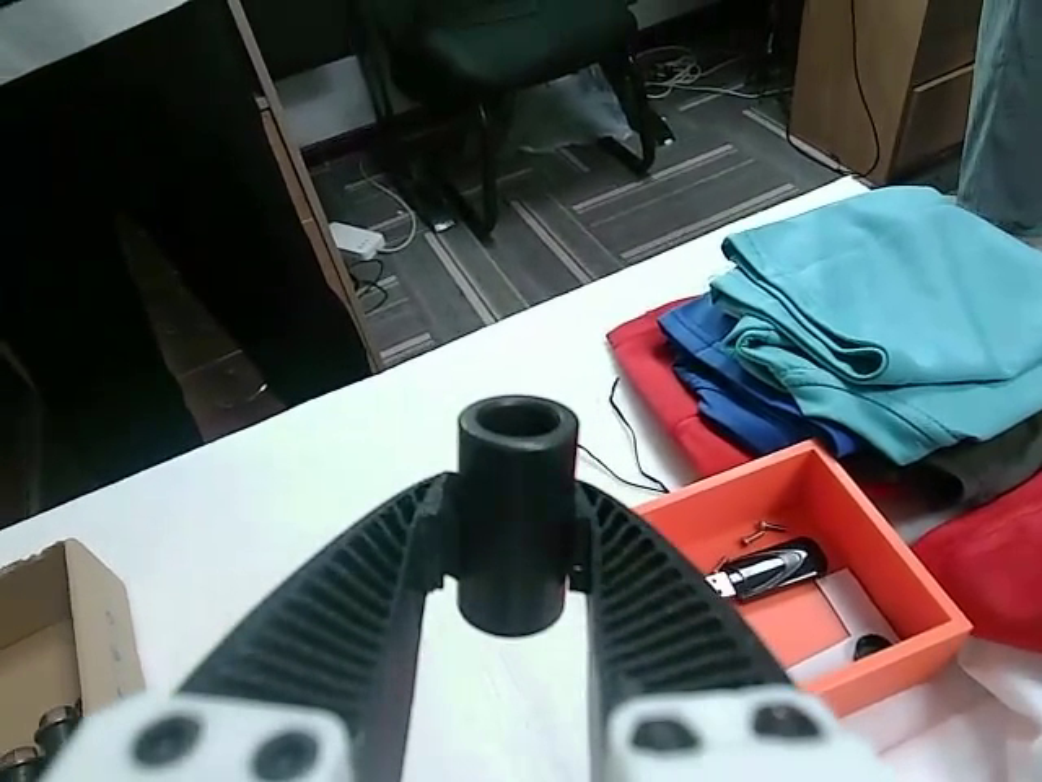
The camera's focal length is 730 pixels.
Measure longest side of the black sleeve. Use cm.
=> 4.4 cm.
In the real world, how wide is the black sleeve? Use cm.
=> 2.0 cm.
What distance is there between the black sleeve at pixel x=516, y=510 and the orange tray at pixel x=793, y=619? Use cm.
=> 26.4 cm.
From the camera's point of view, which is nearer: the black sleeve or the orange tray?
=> The black sleeve.
